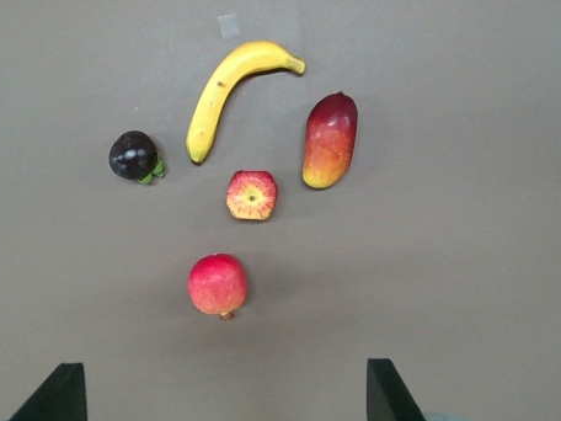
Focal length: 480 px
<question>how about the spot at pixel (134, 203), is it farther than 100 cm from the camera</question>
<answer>no</answer>
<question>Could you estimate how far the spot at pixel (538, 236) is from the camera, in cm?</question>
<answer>67 cm</answer>
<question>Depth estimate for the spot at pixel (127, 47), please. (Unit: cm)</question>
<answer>61 cm</answer>
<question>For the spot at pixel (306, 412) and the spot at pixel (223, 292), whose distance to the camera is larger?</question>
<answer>the spot at pixel (306, 412)</answer>
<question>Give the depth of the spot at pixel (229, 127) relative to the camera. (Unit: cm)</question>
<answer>63 cm</answer>
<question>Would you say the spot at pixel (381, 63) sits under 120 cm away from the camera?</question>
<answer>yes</answer>
